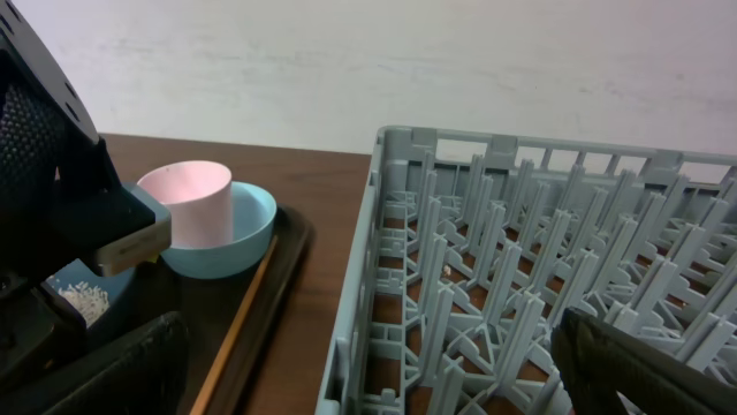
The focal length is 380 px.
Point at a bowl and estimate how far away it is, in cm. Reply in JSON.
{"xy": [215, 263], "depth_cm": 32.7}
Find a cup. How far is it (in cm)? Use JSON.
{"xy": [188, 185], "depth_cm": 34.9}
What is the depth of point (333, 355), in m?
0.17
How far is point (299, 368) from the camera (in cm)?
27.4
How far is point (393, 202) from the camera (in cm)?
45.7
